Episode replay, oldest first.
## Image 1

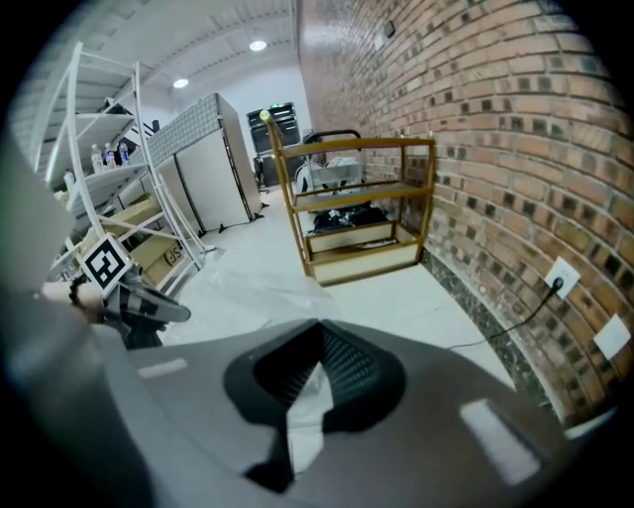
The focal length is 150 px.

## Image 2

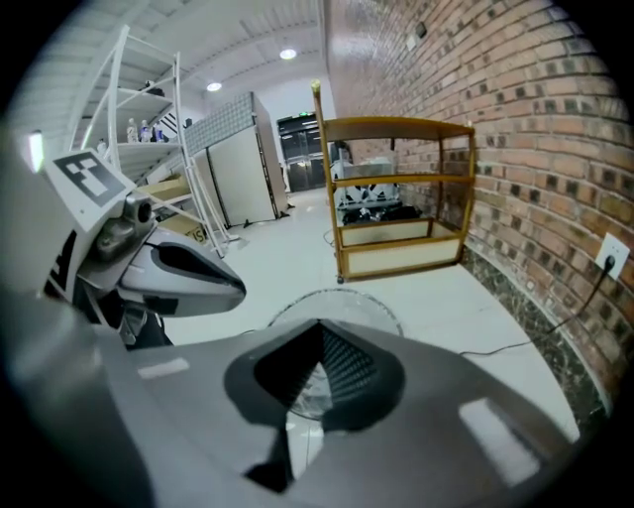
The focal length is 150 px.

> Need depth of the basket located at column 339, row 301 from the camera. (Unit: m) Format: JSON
{"value_m": 0.31}
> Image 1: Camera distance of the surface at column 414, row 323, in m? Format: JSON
{"value_m": 0.53}
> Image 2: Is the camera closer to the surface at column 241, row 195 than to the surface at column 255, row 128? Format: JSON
{"value": false}
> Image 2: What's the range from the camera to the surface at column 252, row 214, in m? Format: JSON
{"value_m": 2.05}
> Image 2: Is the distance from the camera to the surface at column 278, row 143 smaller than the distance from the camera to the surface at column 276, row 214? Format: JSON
{"value": false}
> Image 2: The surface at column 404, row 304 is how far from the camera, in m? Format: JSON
{"value_m": 0.52}
